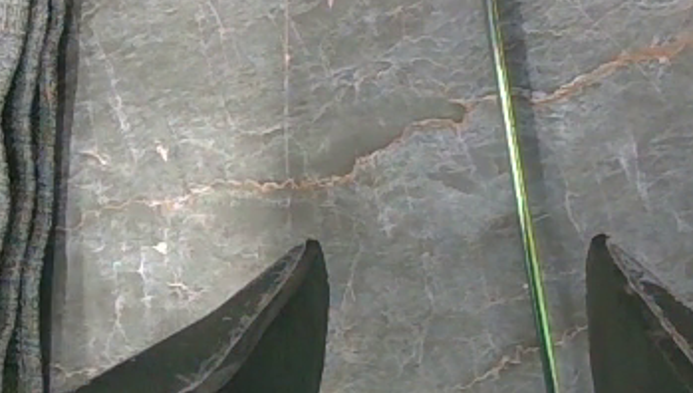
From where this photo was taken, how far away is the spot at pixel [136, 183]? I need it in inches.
Approx. 8.9 inches

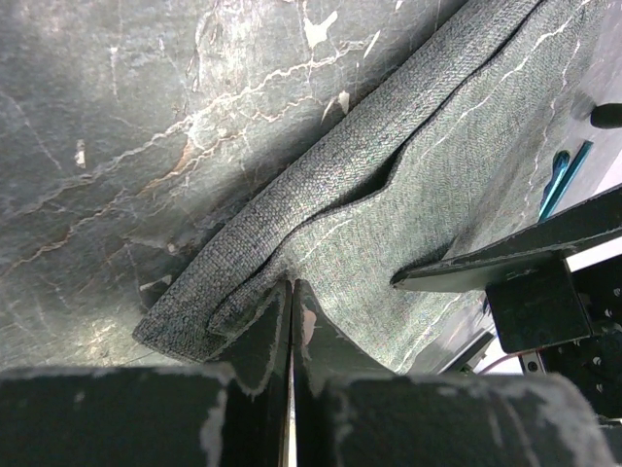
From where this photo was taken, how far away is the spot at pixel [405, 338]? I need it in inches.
Approx. 11.3 inches

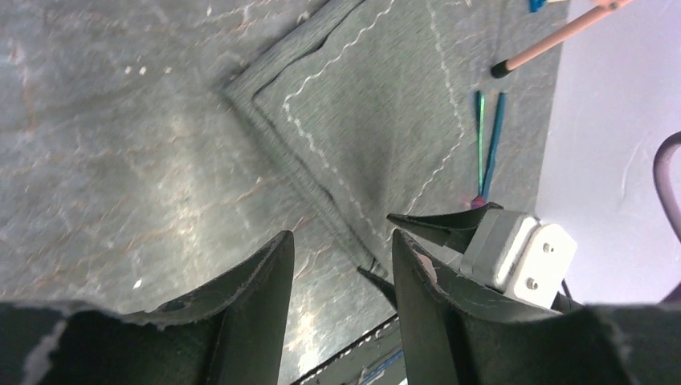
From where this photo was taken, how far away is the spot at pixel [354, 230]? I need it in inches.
Approx. 13.5 inches

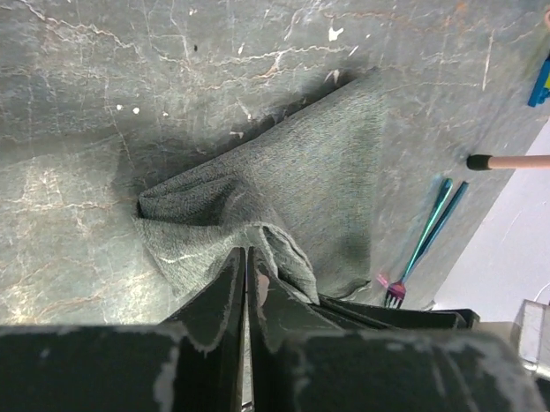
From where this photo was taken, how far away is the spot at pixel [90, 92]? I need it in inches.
Approx. 5.4 inches

